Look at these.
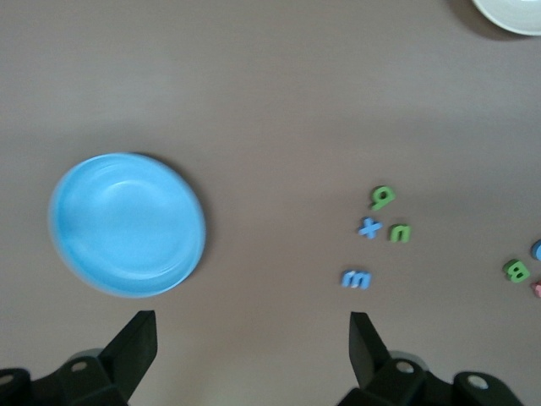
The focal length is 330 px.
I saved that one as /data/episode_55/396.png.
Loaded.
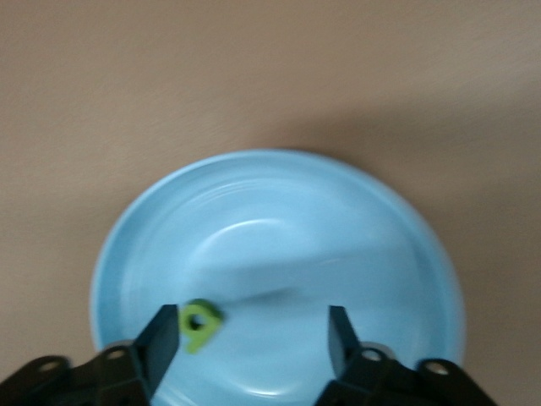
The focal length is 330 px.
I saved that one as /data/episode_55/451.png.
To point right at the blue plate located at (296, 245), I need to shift 0.023 meters to the right and 0.038 meters up.
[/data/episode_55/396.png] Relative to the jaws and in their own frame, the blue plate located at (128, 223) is 0.189 meters to the left, 0.014 meters up and 0.285 meters forward.
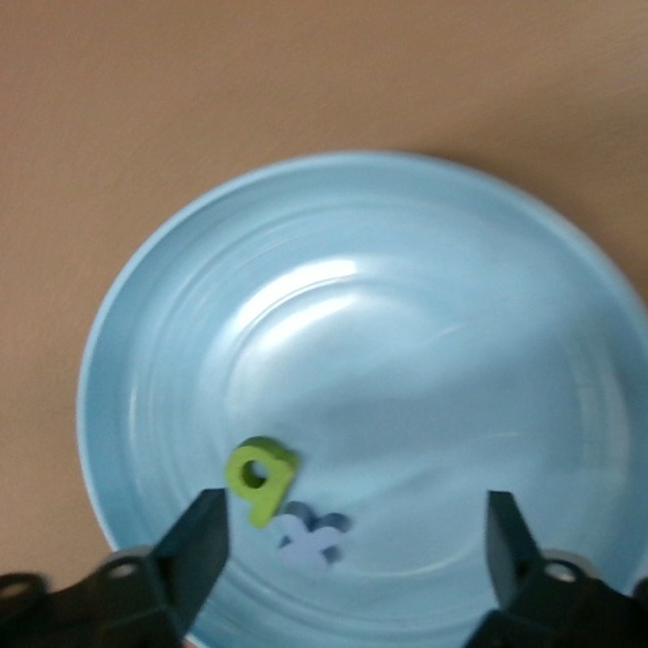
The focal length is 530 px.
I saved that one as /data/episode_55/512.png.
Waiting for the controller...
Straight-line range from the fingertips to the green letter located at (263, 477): 0.052 meters.
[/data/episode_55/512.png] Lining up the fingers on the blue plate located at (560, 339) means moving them 0.067 meters to the right and 0.058 meters up.
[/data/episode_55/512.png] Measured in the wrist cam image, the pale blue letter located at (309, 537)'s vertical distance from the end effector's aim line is 0.020 meters down.
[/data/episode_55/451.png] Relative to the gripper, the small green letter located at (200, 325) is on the left.
